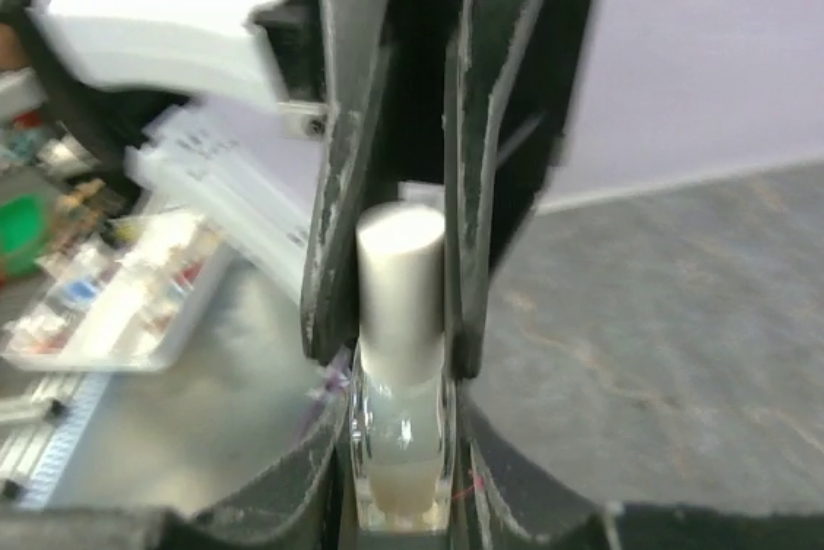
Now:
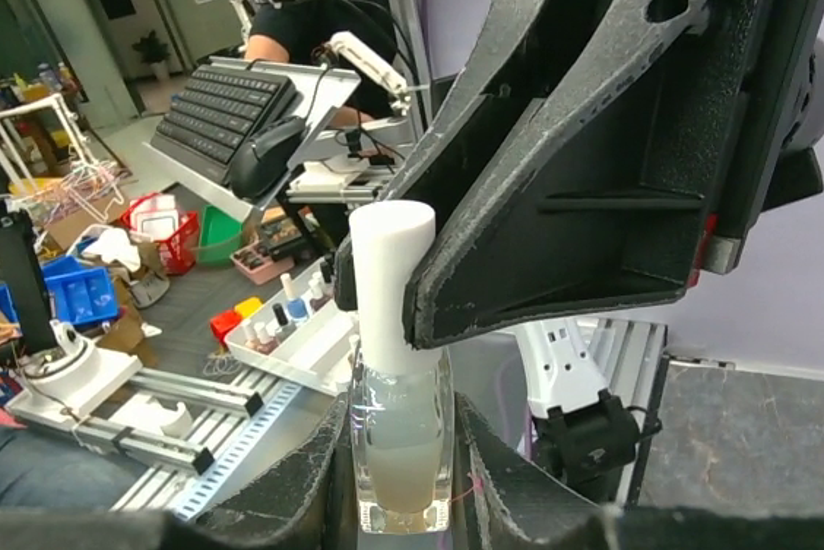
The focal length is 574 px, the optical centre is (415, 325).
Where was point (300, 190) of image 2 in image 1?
[63, 161]
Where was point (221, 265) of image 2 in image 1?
[29, 272]
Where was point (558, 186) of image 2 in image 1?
moved
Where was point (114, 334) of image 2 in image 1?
out of view
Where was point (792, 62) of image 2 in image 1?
moved
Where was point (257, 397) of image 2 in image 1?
[55, 402]
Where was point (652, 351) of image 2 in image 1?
hidden
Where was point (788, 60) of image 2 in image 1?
moved
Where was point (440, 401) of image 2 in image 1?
moved
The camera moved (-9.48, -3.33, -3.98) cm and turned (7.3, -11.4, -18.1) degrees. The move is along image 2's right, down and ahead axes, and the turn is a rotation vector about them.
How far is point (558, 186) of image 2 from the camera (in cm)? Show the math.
In image 1: it moved, so can't triangulate
Estimated depth ~ 11.6 cm
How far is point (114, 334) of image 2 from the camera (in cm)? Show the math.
In image 1: out of view, so can't triangulate
Estimated depth ~ 235.9 cm
